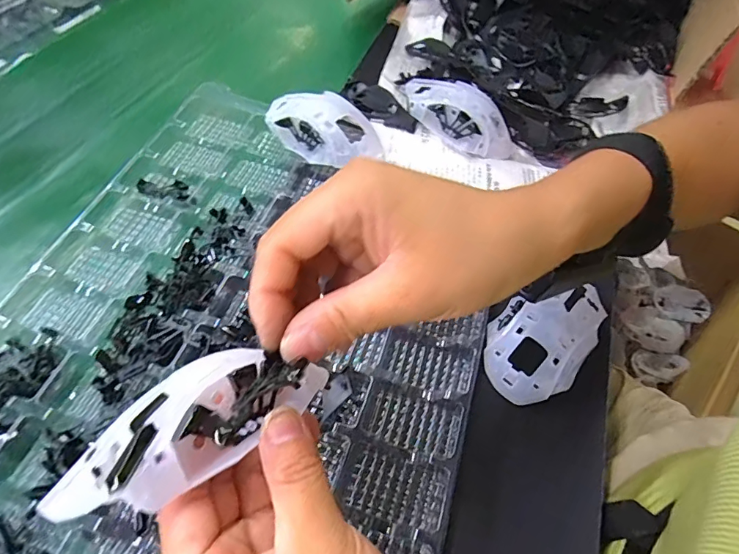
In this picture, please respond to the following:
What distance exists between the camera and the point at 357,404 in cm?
30.4

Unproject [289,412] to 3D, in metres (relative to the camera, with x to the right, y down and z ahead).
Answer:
(-0.031, 0.054, 0.186)

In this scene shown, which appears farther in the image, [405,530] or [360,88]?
[360,88]

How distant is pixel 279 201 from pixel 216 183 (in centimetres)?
5.6

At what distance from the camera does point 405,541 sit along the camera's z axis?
0.258m

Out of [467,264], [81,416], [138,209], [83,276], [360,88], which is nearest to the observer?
[467,264]

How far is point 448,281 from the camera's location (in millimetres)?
166

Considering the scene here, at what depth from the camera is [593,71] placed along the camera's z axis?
1.733ft

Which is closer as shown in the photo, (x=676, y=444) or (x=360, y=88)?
(x=676, y=444)

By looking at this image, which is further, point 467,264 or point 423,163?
point 423,163

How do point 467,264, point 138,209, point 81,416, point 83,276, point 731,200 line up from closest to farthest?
point 467,264 < point 731,200 < point 81,416 < point 83,276 < point 138,209

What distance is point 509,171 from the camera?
40.1 cm

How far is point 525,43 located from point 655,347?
701 millimetres

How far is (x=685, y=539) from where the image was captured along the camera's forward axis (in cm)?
28.4

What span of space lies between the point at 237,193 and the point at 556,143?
31.1 cm

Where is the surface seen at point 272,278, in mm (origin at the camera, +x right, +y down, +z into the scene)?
(-35, 1, 171)

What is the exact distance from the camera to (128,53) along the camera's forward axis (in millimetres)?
601

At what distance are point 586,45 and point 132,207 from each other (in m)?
0.512

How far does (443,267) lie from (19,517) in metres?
0.271

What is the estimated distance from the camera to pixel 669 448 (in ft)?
1.299

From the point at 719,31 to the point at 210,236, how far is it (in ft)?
1.953

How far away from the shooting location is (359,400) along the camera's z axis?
305 mm

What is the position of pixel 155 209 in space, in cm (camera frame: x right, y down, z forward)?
(-17.0, -5.4, 38.8)
